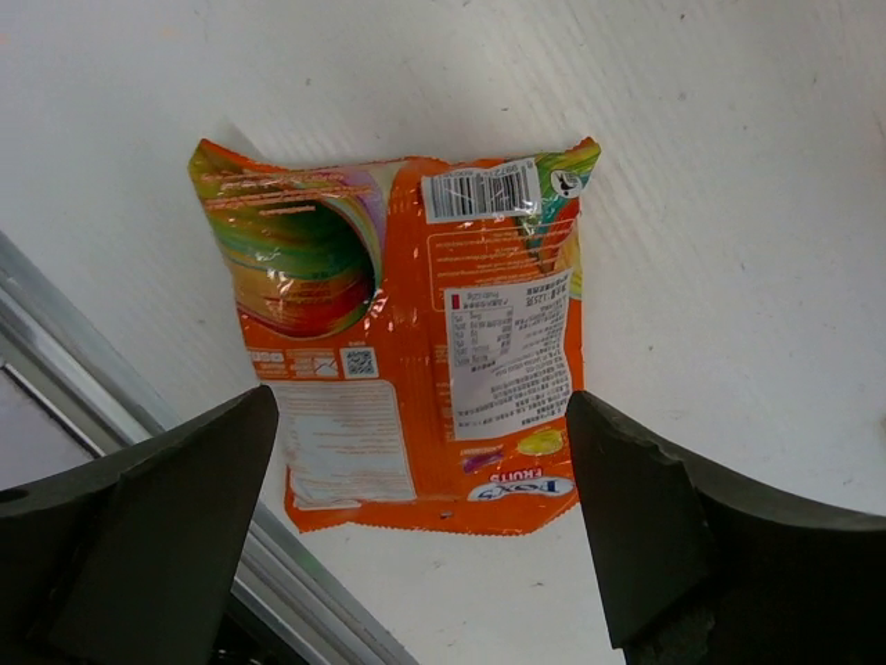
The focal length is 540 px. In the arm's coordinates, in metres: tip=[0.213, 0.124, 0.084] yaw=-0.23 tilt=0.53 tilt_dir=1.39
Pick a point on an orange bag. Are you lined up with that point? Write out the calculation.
Orange bag: at (407, 290)
Going straight down, the gripper lands at: (428, 352)
Offset right in the image ≈ -0.007 m
Offset up in the image ≈ 0.021 m
Image right, in the arm's axes = (cos(yaw), sin(yaw)) = (cos(-0.23), sin(-0.23)) = (0.974, -0.228)
Image up, in the arm's axes = (-sin(yaw), cos(yaw)) = (0.228, 0.974)
Move = offset right * image right + offset up * image up = -0.007 * (0.974, -0.228) + 0.021 * (0.228, 0.974) = (-0.002, 0.022) m
Target = tip + move = (0.213, 0.124) + (-0.002, 0.022) = (0.211, 0.146) m
Distance to move = sqrt((-0.002)^2 + 0.022^2) = 0.022 m
Lined up (within 0.02 m)? 0.022 >= 0.02, so no
